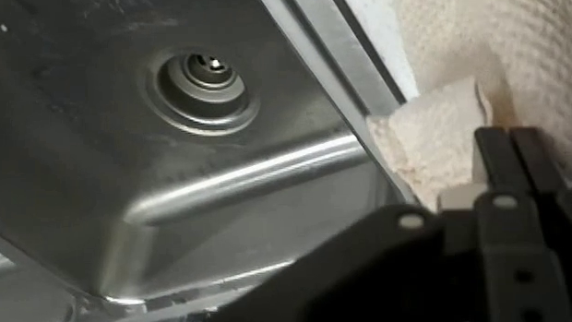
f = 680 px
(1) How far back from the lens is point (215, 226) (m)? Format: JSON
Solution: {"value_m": 0.733}
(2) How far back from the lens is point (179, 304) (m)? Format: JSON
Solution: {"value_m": 0.754}
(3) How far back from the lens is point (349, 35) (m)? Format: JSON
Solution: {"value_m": 0.441}
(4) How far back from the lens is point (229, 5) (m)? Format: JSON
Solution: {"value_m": 0.497}
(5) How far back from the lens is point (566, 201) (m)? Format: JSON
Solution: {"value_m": 0.124}
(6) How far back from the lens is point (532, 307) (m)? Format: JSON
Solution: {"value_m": 0.089}
